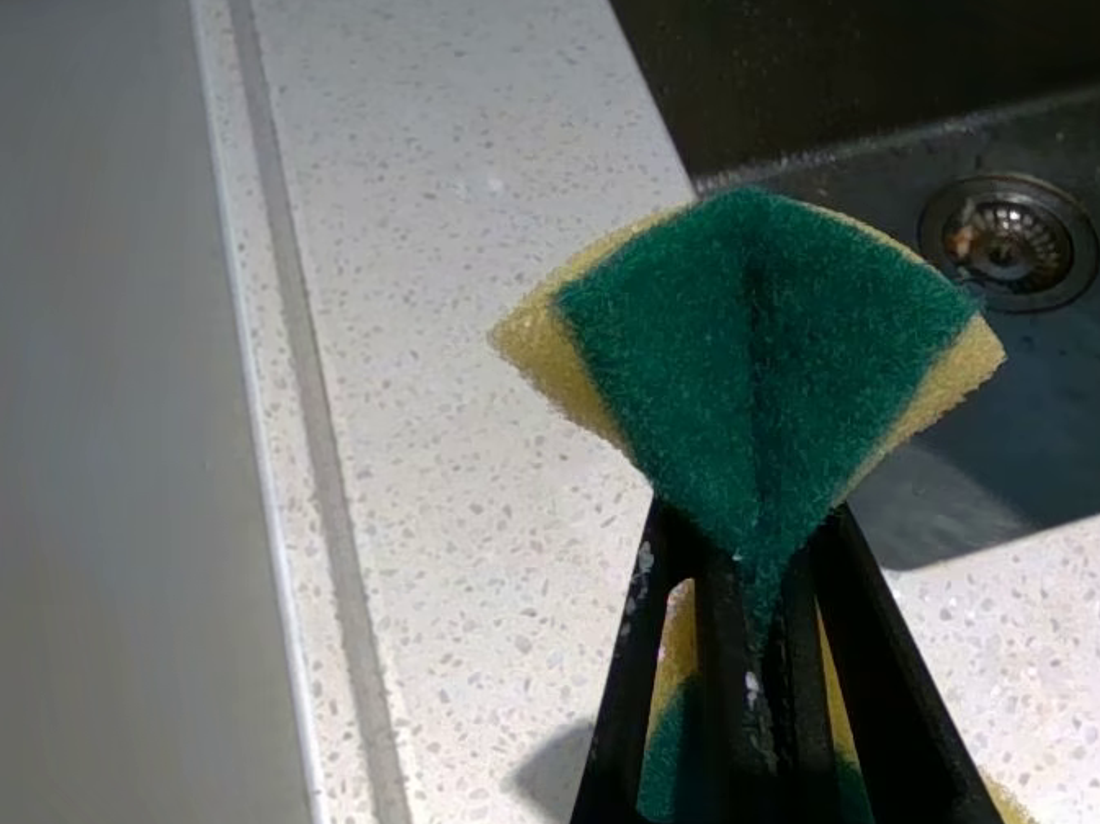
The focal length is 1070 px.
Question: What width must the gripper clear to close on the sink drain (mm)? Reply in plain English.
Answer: A grasp on the sink drain requires a jaw opening of about 118 millimetres.

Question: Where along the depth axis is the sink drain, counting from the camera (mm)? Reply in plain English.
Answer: The distance from the camera to the sink drain is 697 millimetres.

